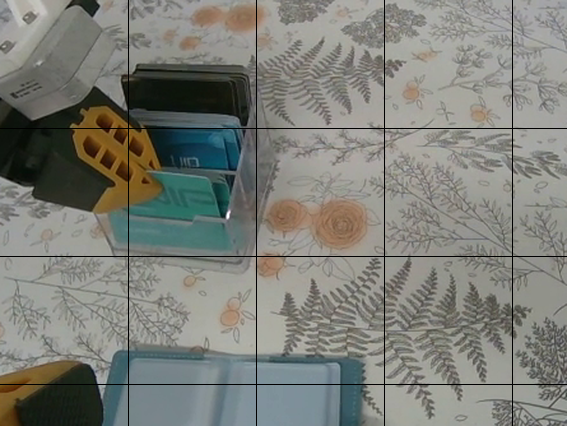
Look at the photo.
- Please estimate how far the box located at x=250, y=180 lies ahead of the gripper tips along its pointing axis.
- The fingertips would draw even with the box located at x=250, y=180 after a forward move of 25.1 centimeters.
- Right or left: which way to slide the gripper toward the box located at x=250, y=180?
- To line up with the box located at x=250, y=180, the gripper must shift left.
